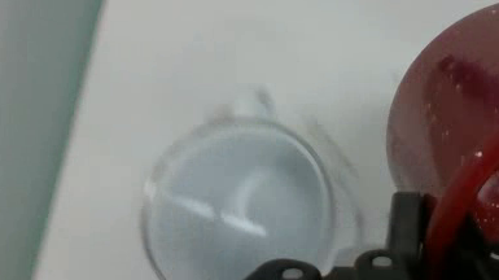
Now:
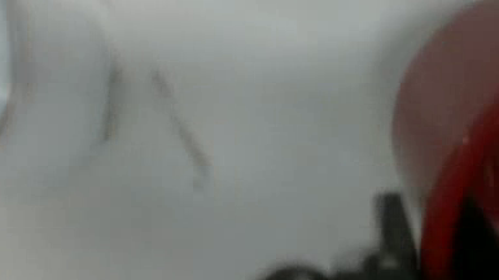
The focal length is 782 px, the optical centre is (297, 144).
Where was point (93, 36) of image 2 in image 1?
[348, 199]
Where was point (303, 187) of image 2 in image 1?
out of view
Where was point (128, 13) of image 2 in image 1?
[369, 182]
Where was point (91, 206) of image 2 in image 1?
out of view
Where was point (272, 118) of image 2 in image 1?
hidden
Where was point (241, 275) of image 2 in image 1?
out of view
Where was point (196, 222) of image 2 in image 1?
out of view
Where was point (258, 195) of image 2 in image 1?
out of view
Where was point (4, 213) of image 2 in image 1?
out of view
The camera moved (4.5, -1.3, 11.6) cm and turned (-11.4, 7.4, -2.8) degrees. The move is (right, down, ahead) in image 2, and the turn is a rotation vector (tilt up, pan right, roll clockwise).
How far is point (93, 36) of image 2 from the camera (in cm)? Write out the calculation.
Same point in image 1: (348, 199)
Lens distortion: small
With the camera's turn undone = (348, 199) rotated by (11.4, -7.4, 2.8) degrees = (248, 43)
Disparity in x = 248 - 93 = 155 px
Pixels from centre = 248 - 297 = -49 px
Depth = (focal length * move right - pixels from centre * move ahead) / disparity = (782 * 4.5 - (-49) * 11.6) / 155 = (3519 - (-568.4)) / 155 = 4087.4 / 155 = 26.4 cm
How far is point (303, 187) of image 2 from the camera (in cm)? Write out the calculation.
Same point in image 1: out of view, so can't triangulate
Depth: about 26.1 cm
